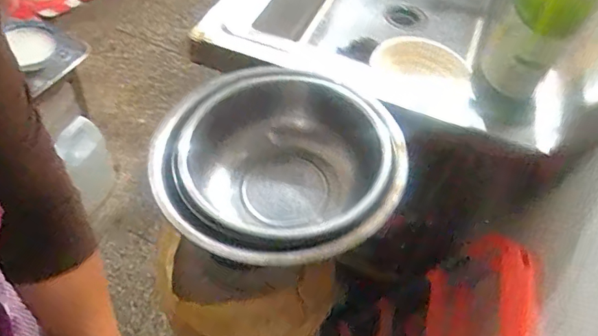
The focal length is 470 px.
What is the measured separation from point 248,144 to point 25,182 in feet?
1.08

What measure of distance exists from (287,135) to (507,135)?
323 mm

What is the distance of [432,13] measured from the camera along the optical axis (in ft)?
4.31

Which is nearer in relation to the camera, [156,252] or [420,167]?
[420,167]

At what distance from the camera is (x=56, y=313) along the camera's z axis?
1.425 feet

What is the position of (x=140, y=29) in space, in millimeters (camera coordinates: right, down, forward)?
(-689, -601, 2011)

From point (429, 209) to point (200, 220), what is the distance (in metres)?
0.42

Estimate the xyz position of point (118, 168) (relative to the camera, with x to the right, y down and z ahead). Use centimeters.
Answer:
(-59.2, 0.0, 151.9)

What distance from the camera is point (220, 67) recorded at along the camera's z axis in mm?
763

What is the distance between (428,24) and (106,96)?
114.5cm

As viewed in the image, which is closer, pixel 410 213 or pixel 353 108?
pixel 353 108

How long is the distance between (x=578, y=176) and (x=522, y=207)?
0.305ft

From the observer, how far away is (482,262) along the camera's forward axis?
818mm

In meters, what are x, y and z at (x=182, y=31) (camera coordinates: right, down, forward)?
(-0.508, -0.590, 2.022)

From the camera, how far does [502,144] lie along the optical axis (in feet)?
2.29

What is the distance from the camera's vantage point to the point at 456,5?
142.3cm

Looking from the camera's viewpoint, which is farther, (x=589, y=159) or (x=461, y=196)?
(x=461, y=196)

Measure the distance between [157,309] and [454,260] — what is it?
33.46 inches

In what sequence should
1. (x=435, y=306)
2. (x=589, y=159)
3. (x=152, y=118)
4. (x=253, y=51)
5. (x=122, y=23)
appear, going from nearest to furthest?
(x=589, y=159), (x=253, y=51), (x=435, y=306), (x=152, y=118), (x=122, y=23)

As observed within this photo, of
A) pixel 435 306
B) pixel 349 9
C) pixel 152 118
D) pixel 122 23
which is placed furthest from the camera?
pixel 122 23

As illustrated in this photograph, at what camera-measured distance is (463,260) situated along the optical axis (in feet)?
2.75

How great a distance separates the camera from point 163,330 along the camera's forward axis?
4.230 ft

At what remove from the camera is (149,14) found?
2080 millimetres
